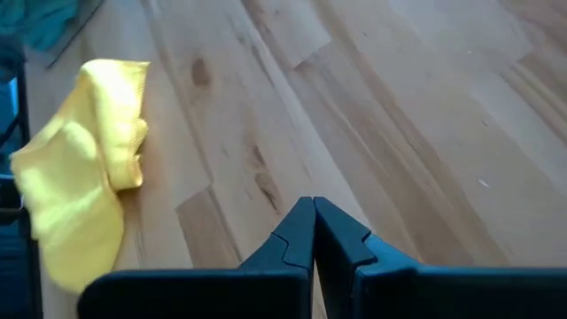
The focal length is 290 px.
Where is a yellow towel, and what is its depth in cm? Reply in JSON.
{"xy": [80, 177], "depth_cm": 24.2}
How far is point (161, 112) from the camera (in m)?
0.27
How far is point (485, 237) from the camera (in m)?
0.15
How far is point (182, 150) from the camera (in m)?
0.25
